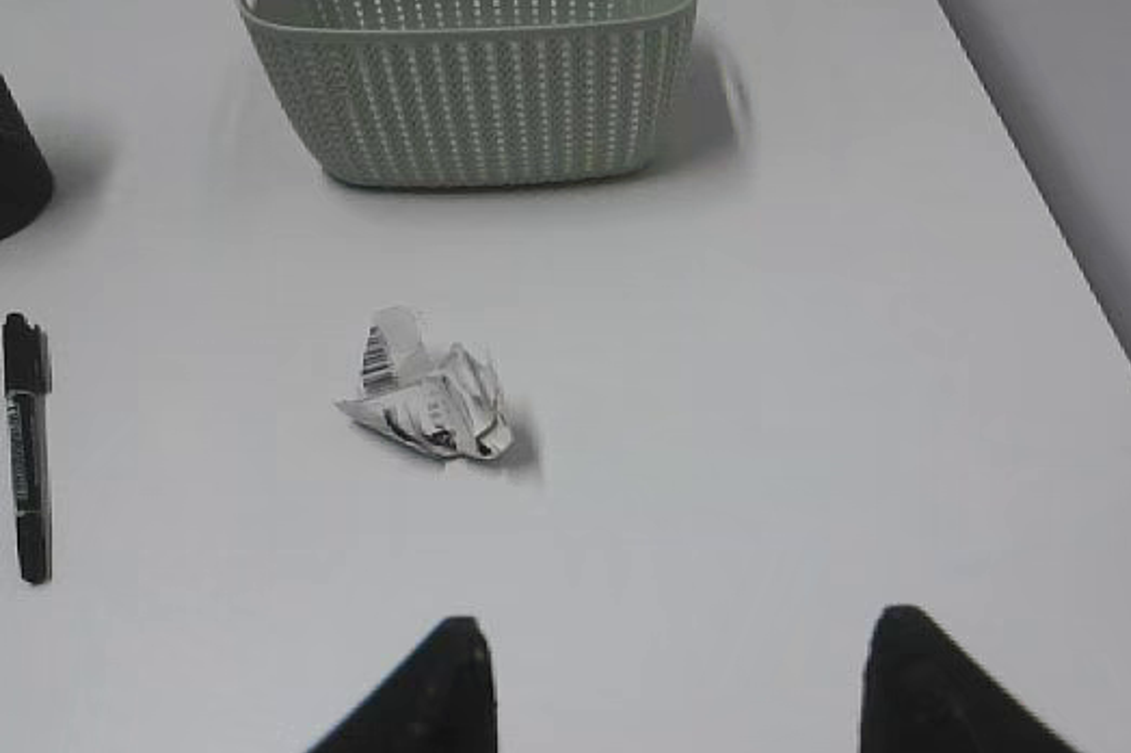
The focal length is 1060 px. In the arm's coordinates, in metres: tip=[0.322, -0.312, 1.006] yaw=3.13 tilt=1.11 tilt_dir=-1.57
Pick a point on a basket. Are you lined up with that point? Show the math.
Basket: at (405, 91)
Spot straight below the gripper: below the picture
Offset right in the picture ≈ -0.121 m
Offset up in the picture ≈ 0.379 m
Picture right, in the arm's axes = (cos(yaw), sin(yaw)) = (cos(3.13), sin(3.13)) = (-1.000, 0.012)
Picture up, in the arm's axes = (-sin(yaw), cos(yaw)) = (-0.012, -1.000)
Move = offset right × picture right + offset up × picture up = -0.121 × (-1.000, 0.012) + 0.379 × (-0.012, -1.000) = (0.116, -0.380) m
Target = tip + move = (0.322, -0.312) + (0.116, -0.380) = (0.438, -0.692) m
Length of the move = √(0.116² + (-0.380)²) = 0.397 m
Lined up (within 0.02 m)? 0.397 ≥ 0.02, so no
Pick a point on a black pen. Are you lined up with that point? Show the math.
Black pen: at (27, 362)
Spot straight below the gripper: below the picture
Offset right in the picture ≈ -0.270 m
Offset up in the picture ≈ 0.262 m
Picture right, in the arm's axes = (cos(yaw), sin(yaw)) = (cos(3.13), sin(3.13)) = (-1.000, 0.012)
Picture up, in the arm's axes = (-sin(yaw), cos(yaw)) = (-0.012, -1.000)
Move = offset right × picture right + offset up × picture up = -0.270 × (-1.000, 0.012) + 0.262 × (-0.012, -1.000) = (0.267, -0.265) m
Target = tip + move = (0.322, -0.312) + (0.267, -0.265) = (0.589, -0.577) m
Length of the move = √(0.267² + (-0.265)²) = 0.376 m
Lined up (within 0.02 m)? 0.376 ≥ 0.02, so no
